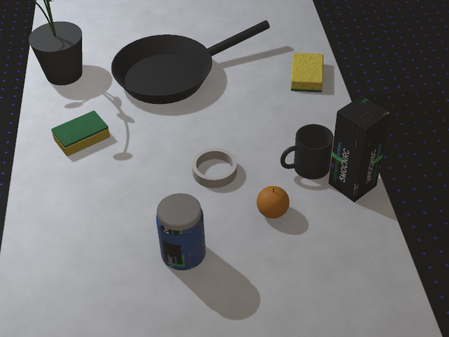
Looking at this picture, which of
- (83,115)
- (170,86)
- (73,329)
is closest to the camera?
(73,329)

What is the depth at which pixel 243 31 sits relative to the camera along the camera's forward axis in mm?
1680

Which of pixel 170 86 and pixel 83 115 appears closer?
pixel 83 115

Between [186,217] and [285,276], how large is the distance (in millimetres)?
217

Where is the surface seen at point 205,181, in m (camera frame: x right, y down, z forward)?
(-0.039, 0.026, 1.393)

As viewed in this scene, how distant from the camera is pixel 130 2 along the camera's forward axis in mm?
1905

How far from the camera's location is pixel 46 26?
5.354 feet

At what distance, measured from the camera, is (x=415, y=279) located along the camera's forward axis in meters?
1.233

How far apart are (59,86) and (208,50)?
1.205 feet

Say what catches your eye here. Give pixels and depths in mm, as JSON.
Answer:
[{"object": "pan", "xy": [170, 65], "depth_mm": 1689}, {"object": "box", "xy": [358, 147], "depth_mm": 1269}]

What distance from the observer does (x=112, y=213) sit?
1.360m

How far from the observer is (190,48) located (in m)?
1.700

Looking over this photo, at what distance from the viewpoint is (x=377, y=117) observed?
124.8 cm

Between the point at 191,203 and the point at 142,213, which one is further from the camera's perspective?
the point at 142,213

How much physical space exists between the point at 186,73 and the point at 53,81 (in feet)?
1.040

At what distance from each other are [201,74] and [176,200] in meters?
0.535

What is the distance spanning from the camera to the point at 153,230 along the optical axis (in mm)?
1326

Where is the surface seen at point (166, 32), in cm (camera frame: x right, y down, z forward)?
(-15.1, -35.5, 179.7)
